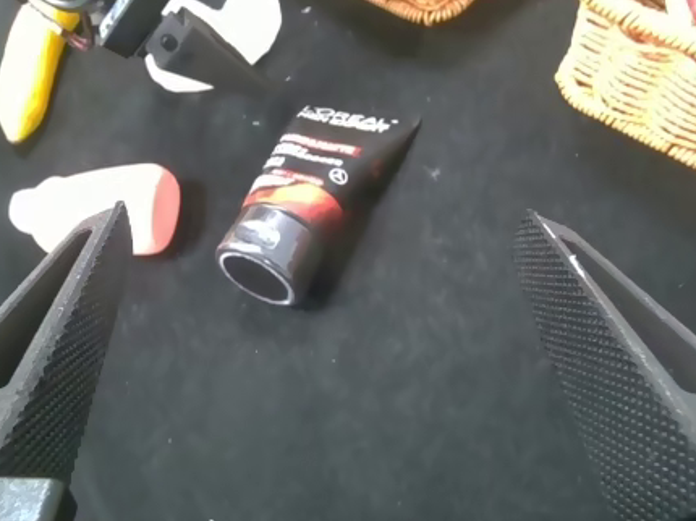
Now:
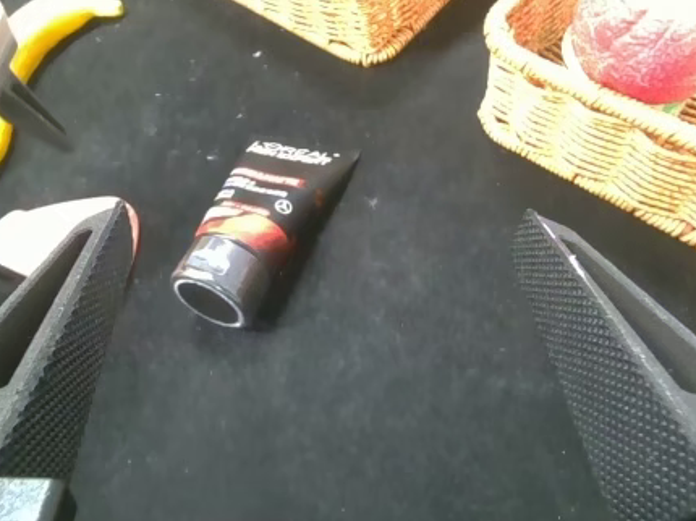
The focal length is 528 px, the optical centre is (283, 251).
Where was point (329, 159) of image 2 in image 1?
[386, 126]
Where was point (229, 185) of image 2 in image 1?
[278, 152]
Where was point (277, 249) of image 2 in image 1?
[331, 222]
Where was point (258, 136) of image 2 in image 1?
[308, 101]
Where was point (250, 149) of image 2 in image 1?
[300, 115]
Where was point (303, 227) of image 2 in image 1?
[359, 198]
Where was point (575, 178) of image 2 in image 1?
[670, 149]
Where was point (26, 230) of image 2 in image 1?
[63, 198]
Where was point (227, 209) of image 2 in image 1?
[277, 178]
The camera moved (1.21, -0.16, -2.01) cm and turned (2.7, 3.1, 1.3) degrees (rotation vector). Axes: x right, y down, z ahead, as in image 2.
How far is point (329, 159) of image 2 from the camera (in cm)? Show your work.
Match in image 1: (386, 126)
Lens distortion: small
Without the rotation = (386, 126) rotated by (-2.7, -3.1, -1.3) degrees = (353, 151)
Shift in x = 353 - 329 = 24 px
Pixels from centre = 353 - 283 = 70 px
Depth = (focal length * move right - pixels from centre * move ahead) / shift = (528 * 1.21 - 70 * (-2.01)) / 24 = (638.88 - (-140.7)) / 24 = 779.58 / 24 = 32.5 cm
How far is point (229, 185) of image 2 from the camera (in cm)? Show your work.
Match in image 1: (278, 152)
Lens distortion: small
Without the rotation = (278, 152) rotated by (-2.7, -3.1, -1.3) degrees = (248, 178)
Shift in x = 248 - 229 = 19 px
Pixels from centre = 248 - 283 = -35 px
Depth = (focal length * move right - pixels from centre * move ahead) / shift = (528 * 1.21 - (-35) * (-2.01)) / 19 = (638.88 - 70.35) / 19 = 568.53 / 19 = 29.9 cm
